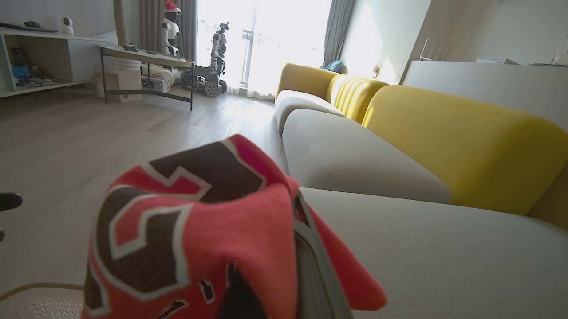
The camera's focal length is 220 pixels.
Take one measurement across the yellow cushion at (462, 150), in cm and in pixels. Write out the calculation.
Real span ≈ 39.9 cm
Endpoints: (452, 196), (474, 100)
Span in the image = √((474 - 452)² + (196 - 100)²) = 98 px
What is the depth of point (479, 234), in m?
0.52
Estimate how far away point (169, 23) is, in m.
2.93
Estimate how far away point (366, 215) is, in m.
0.48
